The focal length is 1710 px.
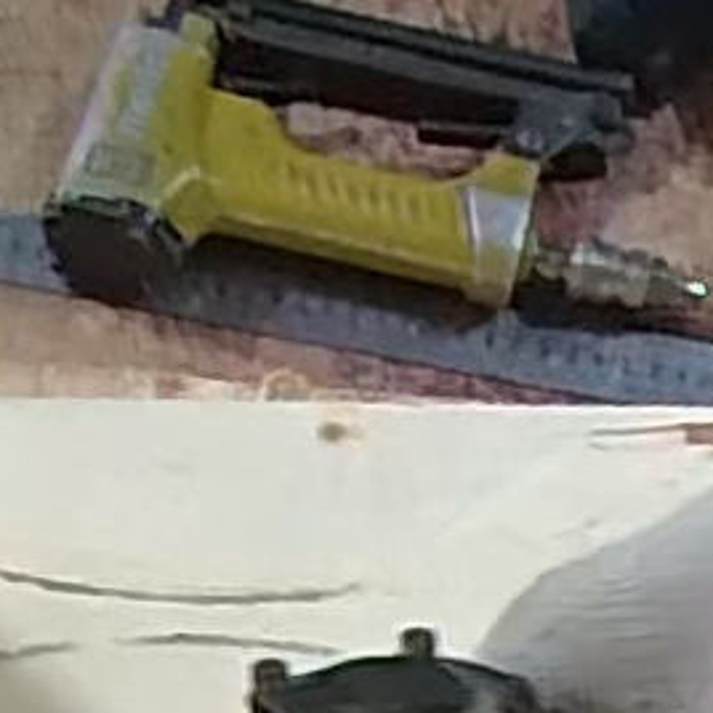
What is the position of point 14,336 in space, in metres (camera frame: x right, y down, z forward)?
(-0.125, -0.007, 0.620)

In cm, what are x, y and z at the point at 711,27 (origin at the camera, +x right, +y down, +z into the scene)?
(13.0, -12.1, 64.0)

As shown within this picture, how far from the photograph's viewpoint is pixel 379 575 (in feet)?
1.81

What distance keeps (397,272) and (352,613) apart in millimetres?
137

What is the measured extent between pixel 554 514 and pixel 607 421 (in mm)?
39

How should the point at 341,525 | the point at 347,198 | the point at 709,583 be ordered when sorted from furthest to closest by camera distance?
the point at 347,198 → the point at 341,525 → the point at 709,583

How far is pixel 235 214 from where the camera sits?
0.63m

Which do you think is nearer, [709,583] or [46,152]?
[709,583]

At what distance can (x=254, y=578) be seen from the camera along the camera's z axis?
55.2 cm

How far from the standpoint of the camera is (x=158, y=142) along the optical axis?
2.014 feet

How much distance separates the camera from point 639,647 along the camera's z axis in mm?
373

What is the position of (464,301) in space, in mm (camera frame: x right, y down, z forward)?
(39, -20, 623)

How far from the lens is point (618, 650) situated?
14.76 inches

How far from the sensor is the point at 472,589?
0.55 metres

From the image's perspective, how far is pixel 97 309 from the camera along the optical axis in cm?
62.9

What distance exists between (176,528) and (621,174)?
22.9 cm

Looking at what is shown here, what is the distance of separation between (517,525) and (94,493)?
13.9 cm

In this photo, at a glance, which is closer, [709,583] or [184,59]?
[709,583]

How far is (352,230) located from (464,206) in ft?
0.14

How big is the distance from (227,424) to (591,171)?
0.605 ft

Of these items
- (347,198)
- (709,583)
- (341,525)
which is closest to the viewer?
(709,583)

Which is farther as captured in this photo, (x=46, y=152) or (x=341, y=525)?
(x=46, y=152)

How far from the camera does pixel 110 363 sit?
606 mm
